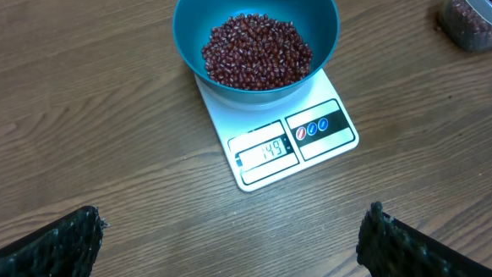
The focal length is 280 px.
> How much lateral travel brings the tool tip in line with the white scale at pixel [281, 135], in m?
right: 0.054
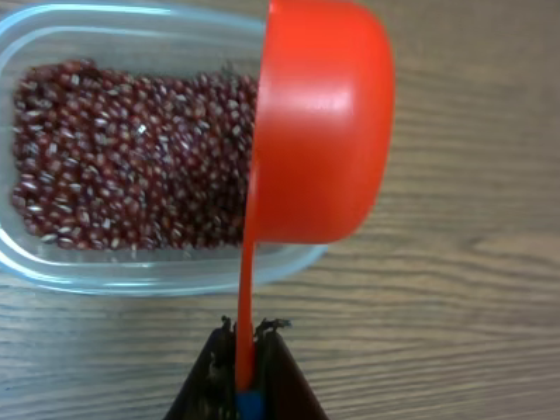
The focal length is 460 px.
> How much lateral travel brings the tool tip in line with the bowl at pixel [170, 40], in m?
left: 0.039
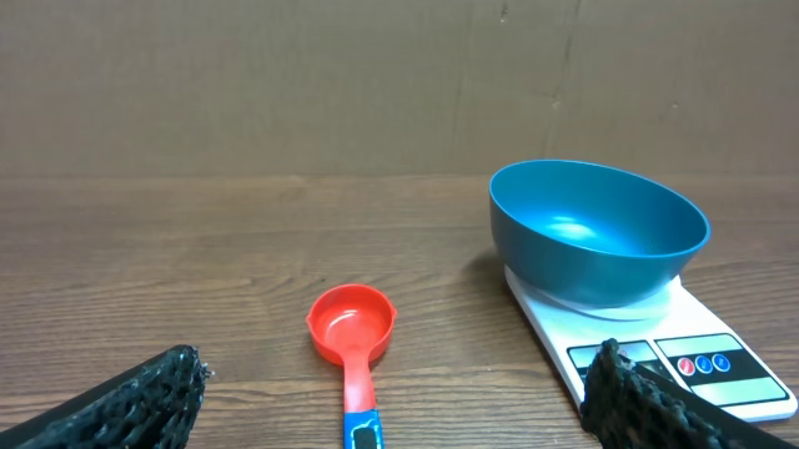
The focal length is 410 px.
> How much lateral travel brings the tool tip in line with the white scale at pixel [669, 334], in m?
right: 0.209
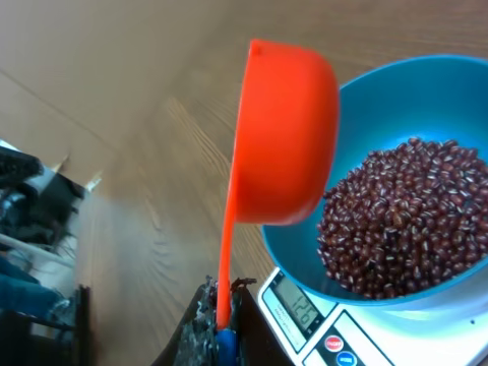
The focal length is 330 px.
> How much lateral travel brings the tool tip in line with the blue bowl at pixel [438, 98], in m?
right: 0.141
